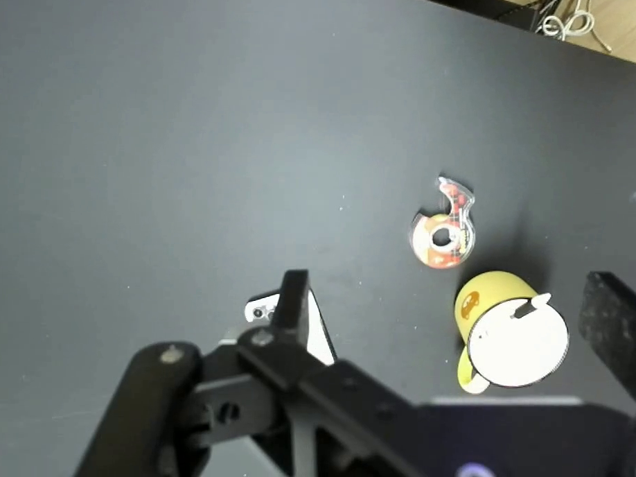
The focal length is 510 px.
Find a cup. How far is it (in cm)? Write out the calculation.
Location: (513, 326)
Opposite edges: (509, 273), (514, 387)
Size in pixels = √((514 - 509)² + (387 - 273)²) = 114 px
Actual size ≈ 11.2 cm
Depth = focal length · actual size / size in pixels = 510 · 11.2 / 114 = 50.1 cm
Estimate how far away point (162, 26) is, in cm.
46.8
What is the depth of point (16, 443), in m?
0.59
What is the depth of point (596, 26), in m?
1.22
